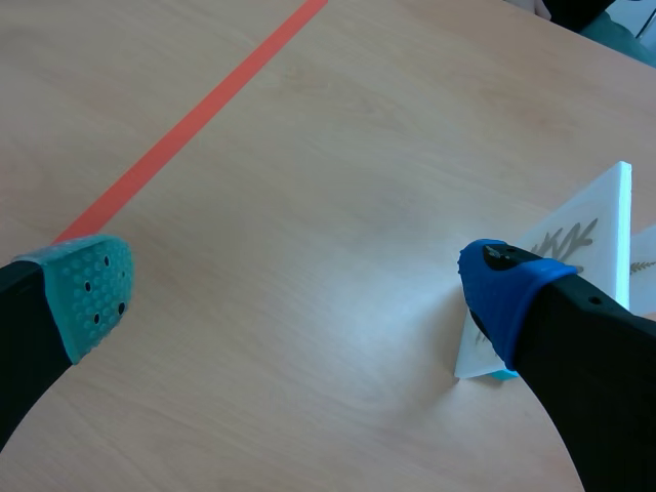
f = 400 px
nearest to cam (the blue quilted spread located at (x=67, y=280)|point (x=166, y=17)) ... Not found
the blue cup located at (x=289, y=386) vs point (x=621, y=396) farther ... No blue cup in this image
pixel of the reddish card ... No reddish card in view
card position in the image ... (x=590, y=230)
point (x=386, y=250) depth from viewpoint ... 33.9 cm
